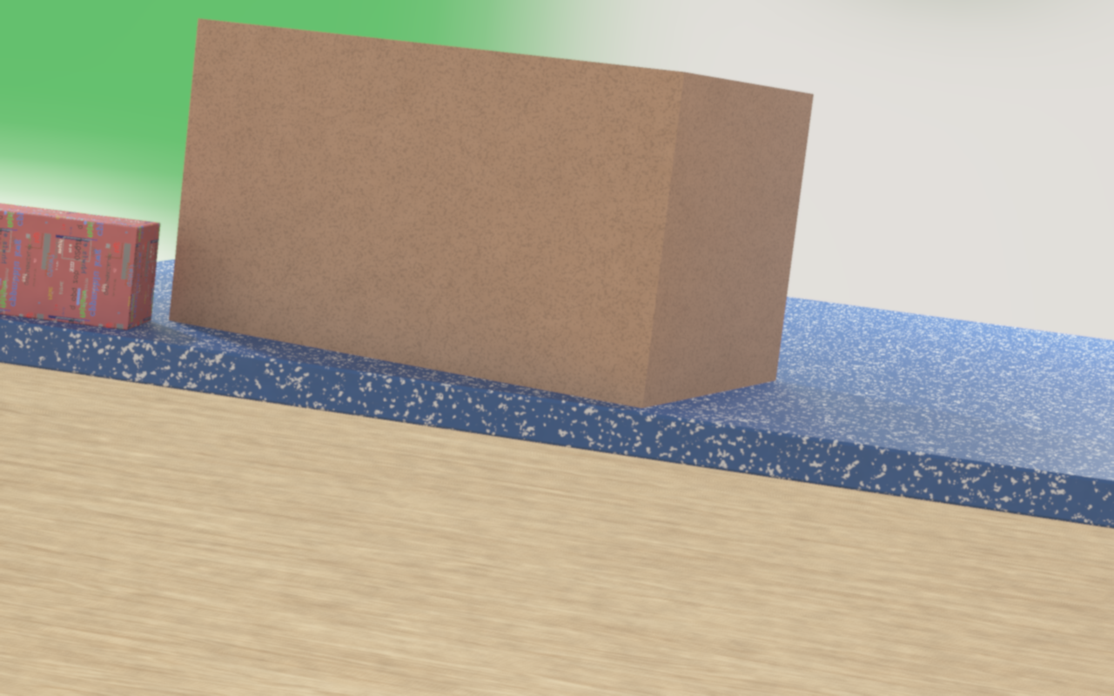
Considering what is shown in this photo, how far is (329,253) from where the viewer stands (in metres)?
1.454

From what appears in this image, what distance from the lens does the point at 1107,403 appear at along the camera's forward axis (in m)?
1.705

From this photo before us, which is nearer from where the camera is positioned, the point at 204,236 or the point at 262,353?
the point at 262,353

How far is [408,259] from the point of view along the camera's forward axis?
1.426 meters

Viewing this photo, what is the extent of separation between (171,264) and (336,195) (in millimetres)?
522

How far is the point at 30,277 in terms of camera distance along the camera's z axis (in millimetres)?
1434

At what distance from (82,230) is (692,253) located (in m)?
0.420

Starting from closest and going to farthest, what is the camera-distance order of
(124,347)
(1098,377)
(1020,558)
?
(124,347) → (1098,377) → (1020,558)

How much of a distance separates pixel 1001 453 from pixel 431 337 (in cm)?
39.0

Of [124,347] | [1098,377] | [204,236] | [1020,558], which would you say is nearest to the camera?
[124,347]

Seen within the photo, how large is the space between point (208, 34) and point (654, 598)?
294.4 cm

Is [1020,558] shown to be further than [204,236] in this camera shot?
Yes

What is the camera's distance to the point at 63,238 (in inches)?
56.29

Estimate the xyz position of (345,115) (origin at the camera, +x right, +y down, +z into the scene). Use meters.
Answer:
(-0.147, -0.162, 1.441)

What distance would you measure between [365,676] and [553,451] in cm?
249.9

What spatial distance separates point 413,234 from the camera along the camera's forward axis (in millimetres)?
1423

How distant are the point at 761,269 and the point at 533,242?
0.215 meters

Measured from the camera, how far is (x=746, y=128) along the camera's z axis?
1.448 meters

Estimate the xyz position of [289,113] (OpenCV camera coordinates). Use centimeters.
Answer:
(-18.9, -16.5, 146.1)

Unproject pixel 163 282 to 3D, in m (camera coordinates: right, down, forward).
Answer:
(-0.335, -0.056, 1.765)

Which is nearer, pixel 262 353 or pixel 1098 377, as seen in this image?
pixel 262 353

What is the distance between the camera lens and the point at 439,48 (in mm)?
1407

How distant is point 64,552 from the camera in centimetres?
409.3
